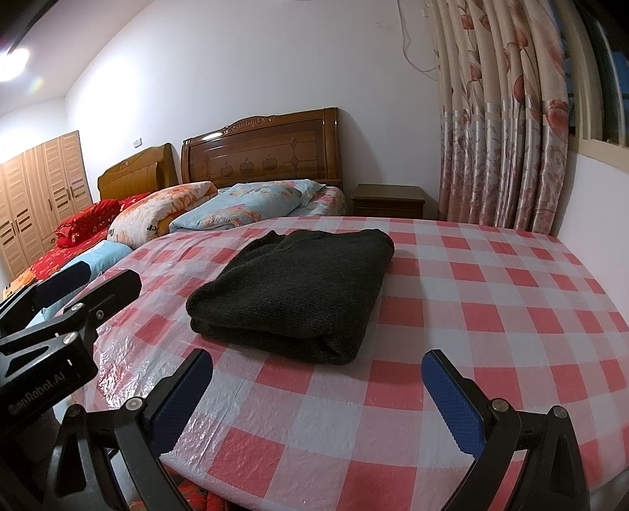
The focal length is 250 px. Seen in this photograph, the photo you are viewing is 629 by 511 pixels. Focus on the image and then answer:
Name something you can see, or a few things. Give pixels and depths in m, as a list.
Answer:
- dark knitted garment (294, 294): 0.232 m
- red-and-white checked plastic cover (481, 298): 0.287 m

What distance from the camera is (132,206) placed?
1.231 meters

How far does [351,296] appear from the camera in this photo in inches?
8.99

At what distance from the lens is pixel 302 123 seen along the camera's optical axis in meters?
1.653

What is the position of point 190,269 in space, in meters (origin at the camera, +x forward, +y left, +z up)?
(0.456, 0.246, -0.025)

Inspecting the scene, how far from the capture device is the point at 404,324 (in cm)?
26.7

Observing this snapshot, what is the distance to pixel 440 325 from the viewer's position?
0.257m

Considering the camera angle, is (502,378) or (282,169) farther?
(282,169)

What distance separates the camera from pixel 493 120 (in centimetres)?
61.2

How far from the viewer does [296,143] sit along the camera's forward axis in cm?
171.8

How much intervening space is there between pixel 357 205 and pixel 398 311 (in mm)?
1331

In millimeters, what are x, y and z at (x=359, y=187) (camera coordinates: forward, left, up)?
(1745, -319, 497)

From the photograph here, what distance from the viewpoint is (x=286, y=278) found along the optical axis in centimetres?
26.5

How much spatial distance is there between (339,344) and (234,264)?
20.5cm

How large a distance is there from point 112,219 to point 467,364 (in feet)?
9.191

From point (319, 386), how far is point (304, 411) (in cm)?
3.0

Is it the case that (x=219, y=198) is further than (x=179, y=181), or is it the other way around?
(x=179, y=181)
